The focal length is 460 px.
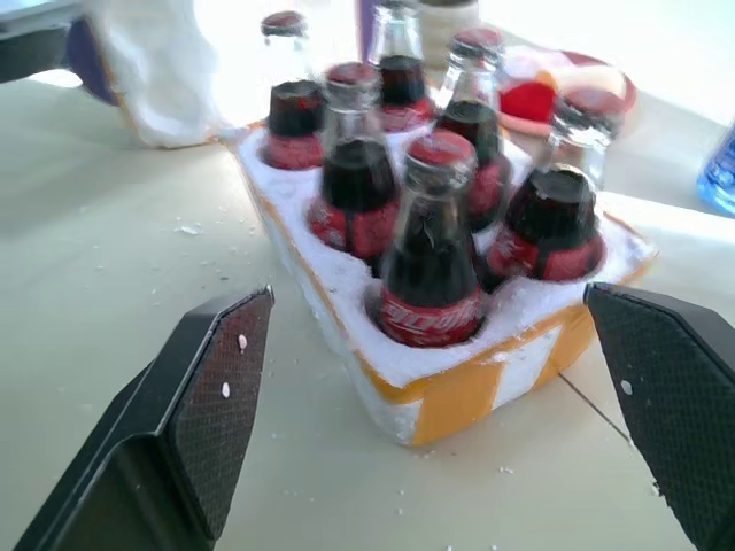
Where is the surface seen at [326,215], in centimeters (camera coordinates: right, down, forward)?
(-2.0, -3.4, 25.8)

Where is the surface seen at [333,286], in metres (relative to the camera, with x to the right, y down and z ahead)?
(-0.015, 0.006, 0.238)

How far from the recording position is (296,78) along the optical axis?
0.292 m

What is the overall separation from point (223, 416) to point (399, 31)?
1.020ft

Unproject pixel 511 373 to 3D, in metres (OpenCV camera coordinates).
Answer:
(0.079, 0.053, 0.240)

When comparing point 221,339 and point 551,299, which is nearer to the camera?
point 221,339

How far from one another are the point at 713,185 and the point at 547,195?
0.296m

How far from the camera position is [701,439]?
0.213ft

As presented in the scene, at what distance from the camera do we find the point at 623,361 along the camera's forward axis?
0.284 ft

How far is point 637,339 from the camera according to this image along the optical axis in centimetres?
8.2

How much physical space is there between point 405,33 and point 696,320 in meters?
0.301

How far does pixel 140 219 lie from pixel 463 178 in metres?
0.376

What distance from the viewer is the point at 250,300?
3.57 inches

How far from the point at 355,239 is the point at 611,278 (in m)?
0.137

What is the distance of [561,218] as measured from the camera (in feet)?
0.717

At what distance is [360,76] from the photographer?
0.743 feet

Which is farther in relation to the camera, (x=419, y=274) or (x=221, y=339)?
(x=419, y=274)

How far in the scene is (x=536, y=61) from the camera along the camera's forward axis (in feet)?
1.721

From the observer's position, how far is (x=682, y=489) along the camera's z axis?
69mm

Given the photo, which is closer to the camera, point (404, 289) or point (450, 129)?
point (404, 289)

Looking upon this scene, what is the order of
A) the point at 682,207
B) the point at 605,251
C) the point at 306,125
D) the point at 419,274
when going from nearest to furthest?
the point at 419,274 → the point at 605,251 → the point at 306,125 → the point at 682,207

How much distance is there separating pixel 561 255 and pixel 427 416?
10.5 centimetres

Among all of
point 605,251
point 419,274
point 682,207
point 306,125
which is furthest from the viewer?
point 682,207
